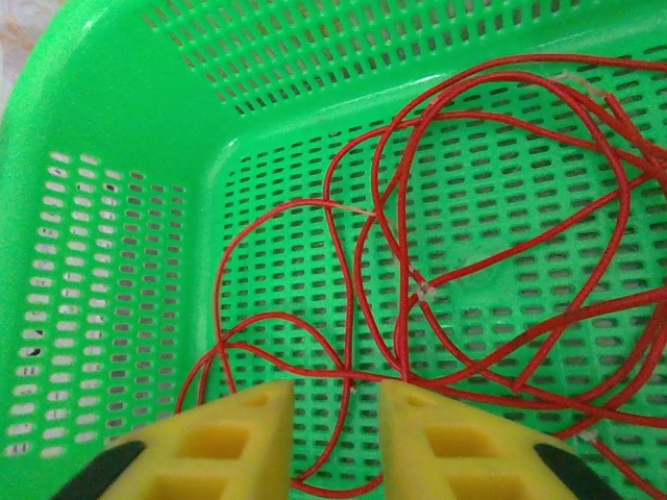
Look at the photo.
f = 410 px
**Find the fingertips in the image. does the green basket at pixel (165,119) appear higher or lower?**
higher

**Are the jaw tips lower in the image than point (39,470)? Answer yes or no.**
no

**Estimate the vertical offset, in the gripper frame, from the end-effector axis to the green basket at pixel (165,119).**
up 4cm

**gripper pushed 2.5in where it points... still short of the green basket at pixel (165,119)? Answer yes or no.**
yes

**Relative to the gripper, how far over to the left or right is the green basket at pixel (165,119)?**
left 9cm

